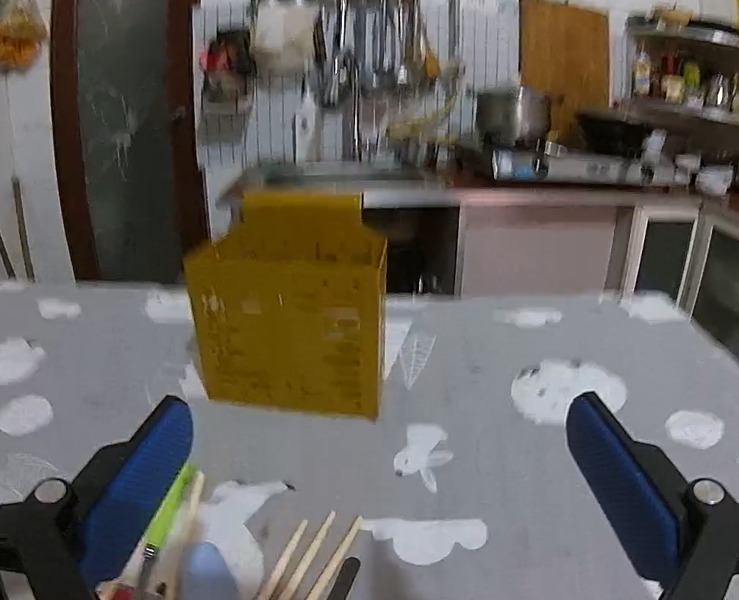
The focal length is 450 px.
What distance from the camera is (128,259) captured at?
167.6 cm

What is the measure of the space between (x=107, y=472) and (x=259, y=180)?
1.274m

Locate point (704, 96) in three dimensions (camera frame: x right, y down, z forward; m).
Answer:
(1.373, -0.797, 1.333)

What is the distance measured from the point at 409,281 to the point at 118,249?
1187mm

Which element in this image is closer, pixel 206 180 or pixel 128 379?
pixel 128 379

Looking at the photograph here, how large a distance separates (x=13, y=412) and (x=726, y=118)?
2127 mm

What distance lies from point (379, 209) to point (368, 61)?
0.613 m

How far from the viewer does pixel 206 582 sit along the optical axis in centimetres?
20.8

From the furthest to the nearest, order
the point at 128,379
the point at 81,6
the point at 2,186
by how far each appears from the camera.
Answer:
the point at 2,186 → the point at 81,6 → the point at 128,379

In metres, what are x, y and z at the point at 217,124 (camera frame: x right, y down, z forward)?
(-0.552, -0.622, 1.481)

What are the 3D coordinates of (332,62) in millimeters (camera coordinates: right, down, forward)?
(-127, -797, 1376)

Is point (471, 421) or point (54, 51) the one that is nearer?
point (471, 421)

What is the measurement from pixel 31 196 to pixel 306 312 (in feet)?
5.990

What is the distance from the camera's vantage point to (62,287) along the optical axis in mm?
554

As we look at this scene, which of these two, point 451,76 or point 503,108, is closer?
point 503,108

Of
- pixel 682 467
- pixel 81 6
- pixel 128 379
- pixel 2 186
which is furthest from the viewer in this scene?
pixel 2 186

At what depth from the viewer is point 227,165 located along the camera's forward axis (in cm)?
154.8

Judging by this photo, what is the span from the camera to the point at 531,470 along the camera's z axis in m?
0.299

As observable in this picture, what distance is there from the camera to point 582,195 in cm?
114.3

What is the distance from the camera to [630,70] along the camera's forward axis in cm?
154.5

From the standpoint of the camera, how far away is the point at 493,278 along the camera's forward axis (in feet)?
4.176

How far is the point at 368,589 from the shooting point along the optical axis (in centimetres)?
21.9

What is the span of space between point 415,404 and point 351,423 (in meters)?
0.057
